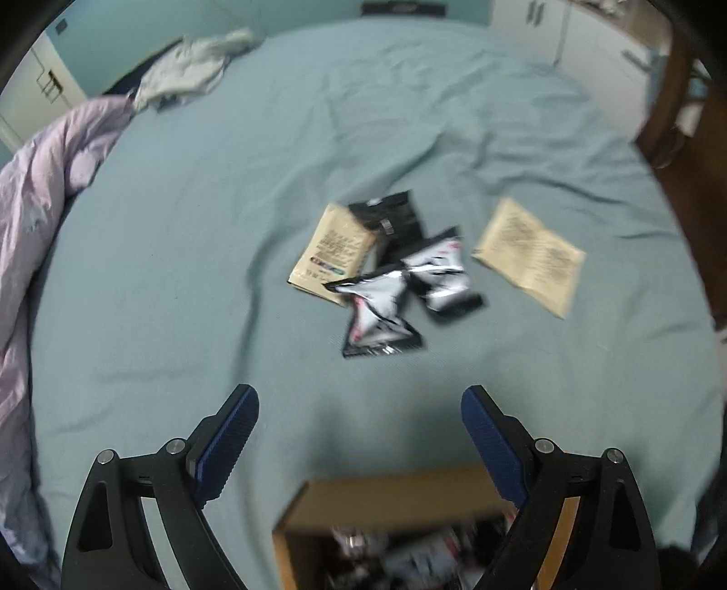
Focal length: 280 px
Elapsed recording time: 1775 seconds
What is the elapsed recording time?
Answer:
1775 seconds.
depth of the tan paper sachet near 334,250
Measure in centimeters.
Answer:
21.2cm
What is the depth value of the surface at 208,316, in centimeters?
Answer:
21.0cm
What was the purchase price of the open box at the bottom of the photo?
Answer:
The photo cannot show that.
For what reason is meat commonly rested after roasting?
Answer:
Resting allows the meat to retain more of its juices when it is carved.
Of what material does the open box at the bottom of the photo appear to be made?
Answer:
It appears to be made of cardboard.
depth from camera for the surface at 501,454
Measure in centimeters.
Answer:
7.2cm
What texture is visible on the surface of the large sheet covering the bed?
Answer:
The sheet shows wrinkles and soft folds.
